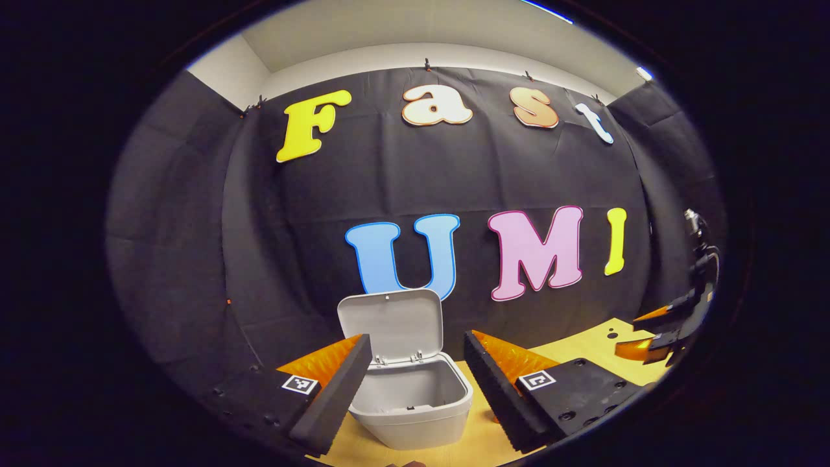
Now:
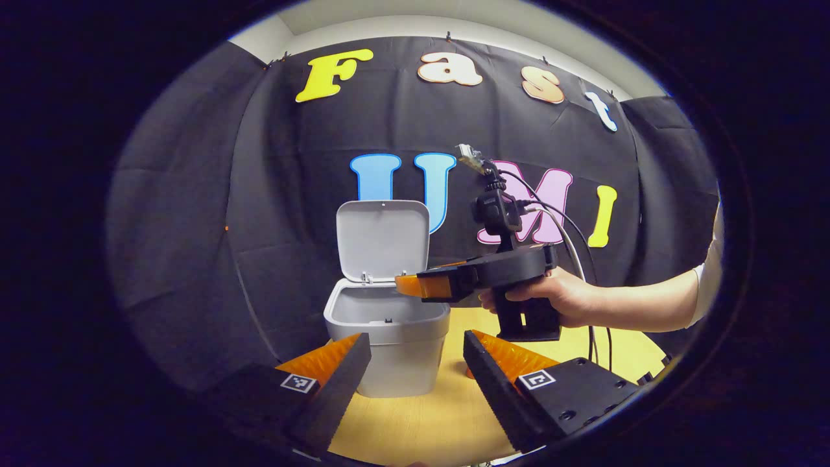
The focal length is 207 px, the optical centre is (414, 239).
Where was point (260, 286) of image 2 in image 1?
[272, 357]
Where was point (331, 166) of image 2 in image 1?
[326, 240]
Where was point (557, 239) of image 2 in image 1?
[575, 278]
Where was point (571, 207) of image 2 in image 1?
[584, 241]
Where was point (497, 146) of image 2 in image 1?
[500, 194]
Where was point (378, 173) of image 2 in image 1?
[377, 245]
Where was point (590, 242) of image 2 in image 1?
[607, 271]
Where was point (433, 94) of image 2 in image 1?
[423, 140]
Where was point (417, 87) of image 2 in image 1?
[404, 134]
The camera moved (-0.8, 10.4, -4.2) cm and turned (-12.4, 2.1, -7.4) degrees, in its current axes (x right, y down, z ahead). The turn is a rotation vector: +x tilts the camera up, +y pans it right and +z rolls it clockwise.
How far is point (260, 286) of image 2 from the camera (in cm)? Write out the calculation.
In image 1: (272, 357)
Lens distortion: too large to triangulate
Estimated depth ≈ 63.9 cm
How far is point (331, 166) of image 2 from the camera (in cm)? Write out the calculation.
In image 1: (326, 240)
Lens distortion: too large to triangulate
Estimated depth ≈ 61.7 cm
